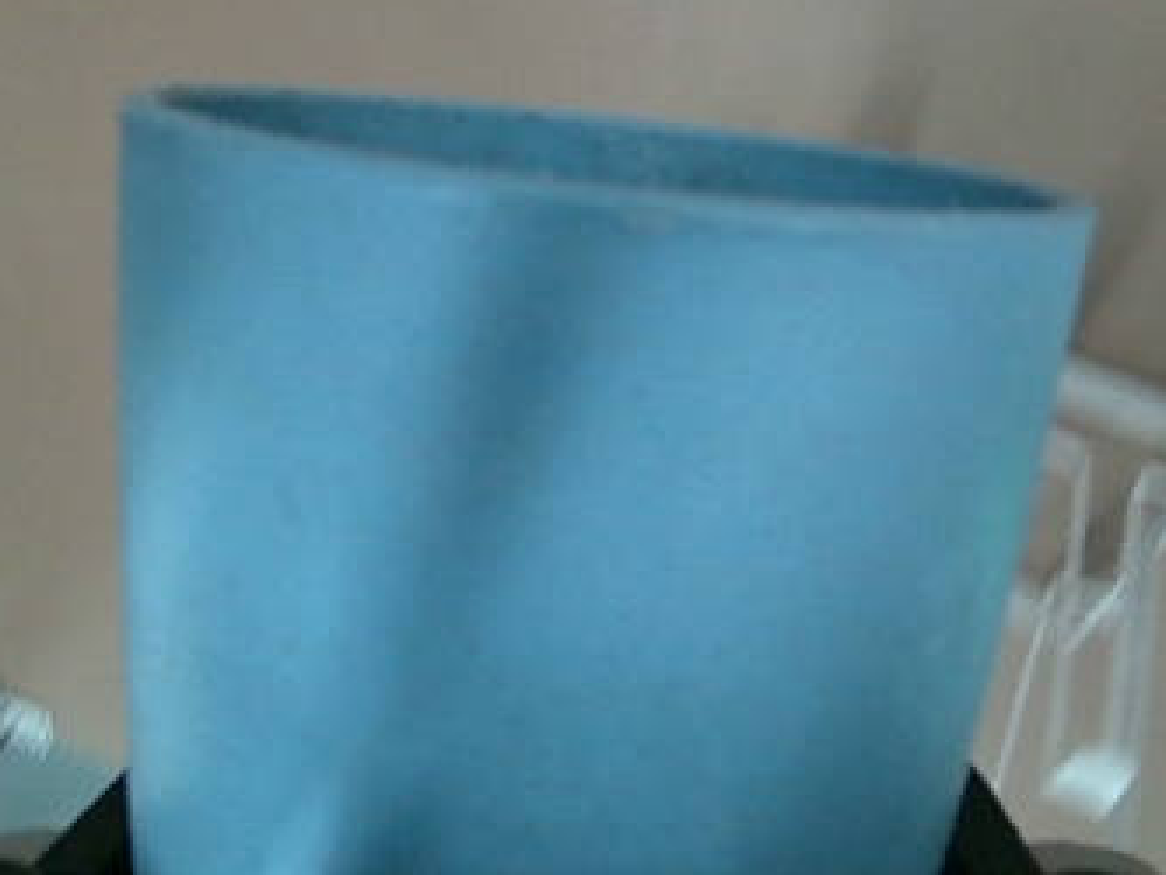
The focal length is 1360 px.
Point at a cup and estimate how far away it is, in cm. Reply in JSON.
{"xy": [590, 610], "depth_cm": 9.0}
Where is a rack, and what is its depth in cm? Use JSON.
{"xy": [1115, 582], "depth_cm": 57.0}
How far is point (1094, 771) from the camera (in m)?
0.397
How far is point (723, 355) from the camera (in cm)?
8.4
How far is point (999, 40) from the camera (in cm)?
43.3
